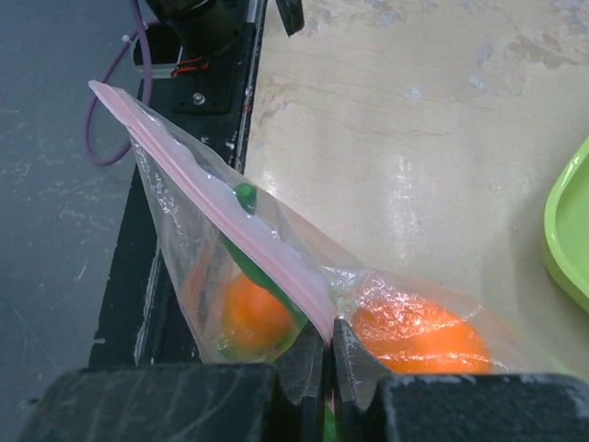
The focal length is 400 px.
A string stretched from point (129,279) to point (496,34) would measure 18.8 in.
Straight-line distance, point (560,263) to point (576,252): 3.7 in.
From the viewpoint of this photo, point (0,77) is 21.5 in away.
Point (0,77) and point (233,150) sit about 13.3 in from each other.
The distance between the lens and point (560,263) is 10.6 in.
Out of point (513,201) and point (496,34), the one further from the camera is point (496,34).
